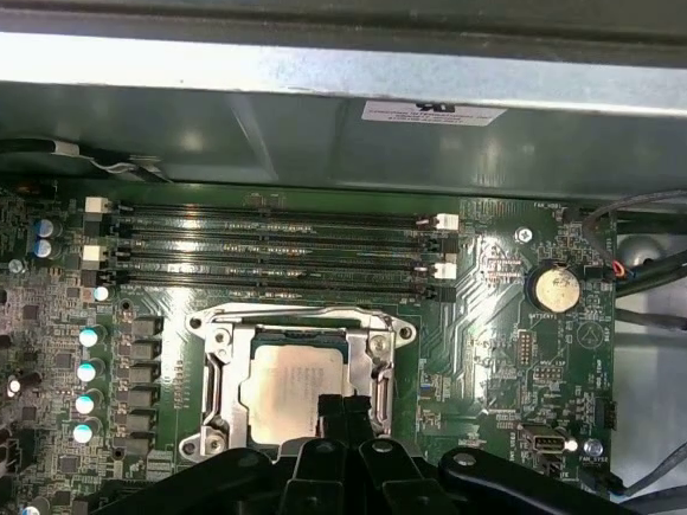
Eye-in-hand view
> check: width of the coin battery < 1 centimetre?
No
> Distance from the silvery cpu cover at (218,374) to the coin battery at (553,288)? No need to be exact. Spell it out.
Fifteen centimetres
